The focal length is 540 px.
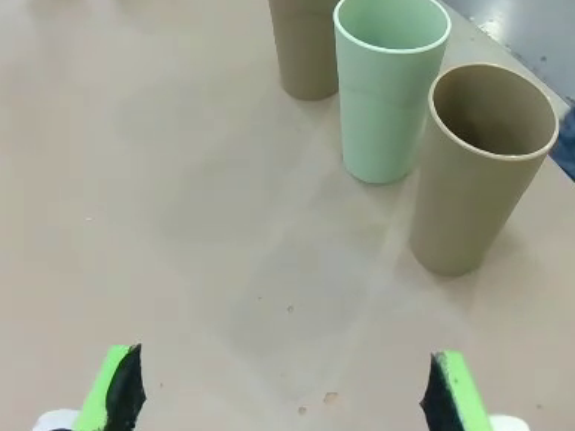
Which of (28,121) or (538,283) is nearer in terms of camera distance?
(538,283)

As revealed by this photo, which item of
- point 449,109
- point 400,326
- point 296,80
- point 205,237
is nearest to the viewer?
point 449,109

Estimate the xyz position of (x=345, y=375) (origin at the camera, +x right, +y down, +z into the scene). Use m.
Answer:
(0.045, 0.121, 0.391)

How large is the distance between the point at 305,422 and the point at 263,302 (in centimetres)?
10.5

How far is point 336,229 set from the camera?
0.47 m

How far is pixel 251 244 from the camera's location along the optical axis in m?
0.46

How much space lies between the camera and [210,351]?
404mm

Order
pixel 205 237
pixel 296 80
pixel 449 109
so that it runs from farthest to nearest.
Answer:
pixel 296 80 → pixel 205 237 → pixel 449 109

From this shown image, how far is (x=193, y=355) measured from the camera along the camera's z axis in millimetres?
403

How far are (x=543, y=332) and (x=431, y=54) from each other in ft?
0.79

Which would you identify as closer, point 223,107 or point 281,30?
point 281,30

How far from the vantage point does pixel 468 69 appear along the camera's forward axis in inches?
13.50

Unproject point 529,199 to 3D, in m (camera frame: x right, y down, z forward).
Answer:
(0.232, -0.013, 0.475)

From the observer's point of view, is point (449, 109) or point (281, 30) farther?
point (281, 30)

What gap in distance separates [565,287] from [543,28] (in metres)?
2.19

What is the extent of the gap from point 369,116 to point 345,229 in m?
0.10

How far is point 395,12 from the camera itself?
414 millimetres

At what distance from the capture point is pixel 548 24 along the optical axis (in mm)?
2196

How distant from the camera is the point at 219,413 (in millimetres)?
376

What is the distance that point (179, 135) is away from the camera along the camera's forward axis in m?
0.54

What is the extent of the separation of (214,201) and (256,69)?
0.19m

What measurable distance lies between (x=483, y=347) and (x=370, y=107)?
0.21 m

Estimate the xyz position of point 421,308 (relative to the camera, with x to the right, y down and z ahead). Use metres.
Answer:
(0.109, 0.075, 0.420)
